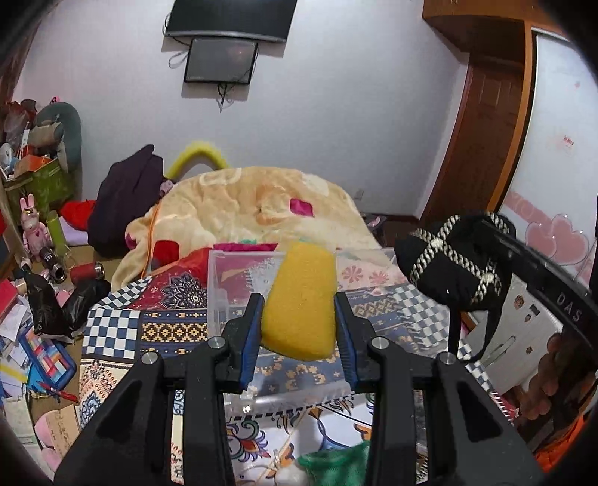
To grasp the yellow sponge at (298,316), what opening width is needed? Answer in cm. No need to be exact. Write numbers in words. Answer: three centimetres
What's the range from the camera to the yellow sponge at (298,316)? Answer in cm. No need to be exact. Write numbers in words. Answer: ten centimetres
